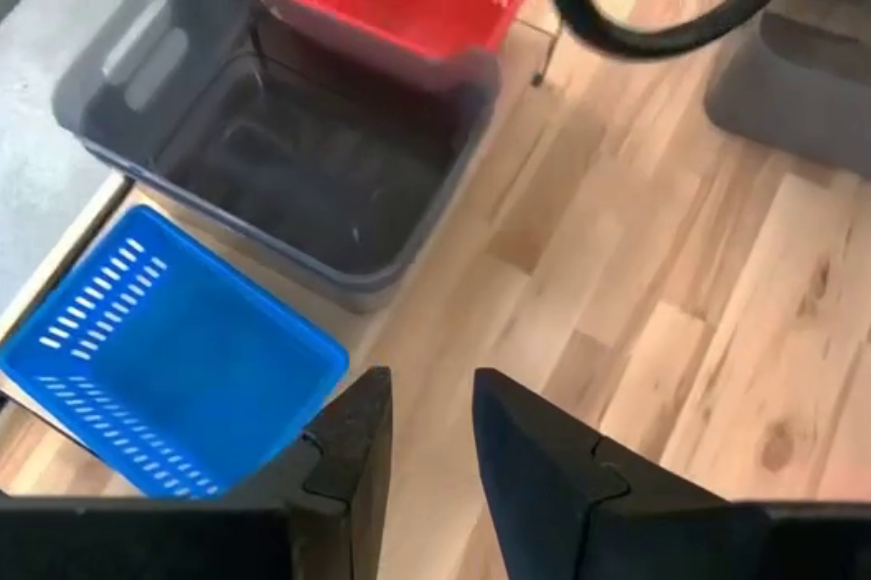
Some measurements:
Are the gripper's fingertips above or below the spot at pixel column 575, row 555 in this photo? above
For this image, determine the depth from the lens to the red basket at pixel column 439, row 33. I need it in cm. 40.5
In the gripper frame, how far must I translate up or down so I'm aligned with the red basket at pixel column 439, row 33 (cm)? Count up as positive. 10.9
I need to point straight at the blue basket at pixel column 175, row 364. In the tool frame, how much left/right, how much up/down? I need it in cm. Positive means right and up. [-14.8, -9.7]
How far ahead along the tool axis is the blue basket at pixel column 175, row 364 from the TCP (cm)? 20.5
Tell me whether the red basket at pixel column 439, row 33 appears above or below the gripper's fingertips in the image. above
